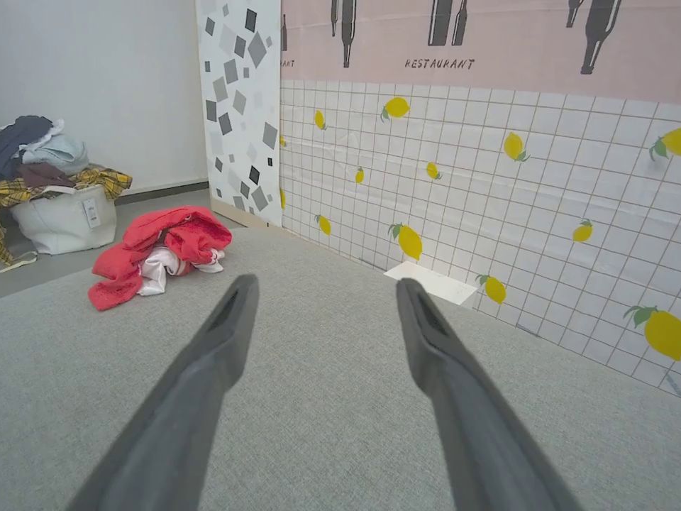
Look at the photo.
Operator: Length of the straight line joining the spot at (638,368) and the spot at (465,175)? Measure in m. Answer in JSON.
Robot: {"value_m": 0.557}
Operator: Does the camera see the spot at (391,395) at a greater distance than the spot at (176,232)? Answer in JSON.
Robot: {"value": false}
Operator: camera distance: the spot at (234,119) less than the spot at (193,118)? Answer in JSON.
Robot: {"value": true}
Operator: Find the real distance, not the image one, between the spot at (391,395) and the spot at (234,119). Measure in m. Answer in JSON.
Robot: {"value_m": 1.366}
Operator: Work out how far the spot at (193,118) is from the spot at (176,232). Measure in m. Answer in JSON.
Robot: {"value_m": 1.730}
